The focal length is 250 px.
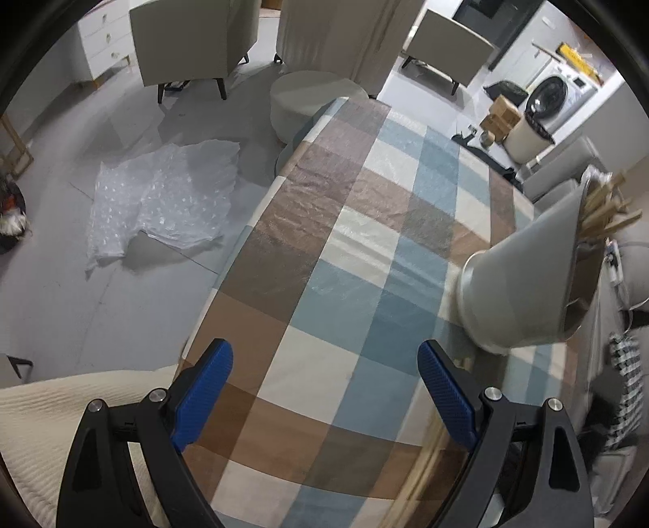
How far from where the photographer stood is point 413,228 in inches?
9.72

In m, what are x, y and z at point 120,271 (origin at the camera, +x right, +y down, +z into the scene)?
(-0.508, -0.014, 0.472)

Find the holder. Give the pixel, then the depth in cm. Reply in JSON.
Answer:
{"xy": [527, 280], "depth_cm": 13.9}

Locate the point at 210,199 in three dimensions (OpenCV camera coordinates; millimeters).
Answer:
(-286, -197, 563)

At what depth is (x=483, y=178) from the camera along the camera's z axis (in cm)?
31.3

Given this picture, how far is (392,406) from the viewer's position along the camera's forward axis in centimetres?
18.9

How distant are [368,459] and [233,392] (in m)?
0.13

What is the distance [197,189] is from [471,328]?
64.6 centimetres

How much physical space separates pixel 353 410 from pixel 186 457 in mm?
147

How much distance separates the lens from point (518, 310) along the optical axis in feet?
0.49

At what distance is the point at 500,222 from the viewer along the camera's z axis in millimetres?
291

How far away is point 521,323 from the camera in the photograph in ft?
0.50

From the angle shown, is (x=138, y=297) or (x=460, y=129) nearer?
(x=138, y=297)

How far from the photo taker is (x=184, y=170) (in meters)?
0.56

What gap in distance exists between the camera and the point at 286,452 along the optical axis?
0.530 feet

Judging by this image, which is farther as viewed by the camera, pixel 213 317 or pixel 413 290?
pixel 413 290

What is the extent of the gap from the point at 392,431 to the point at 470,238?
23.1 cm

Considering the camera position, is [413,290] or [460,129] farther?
[460,129]
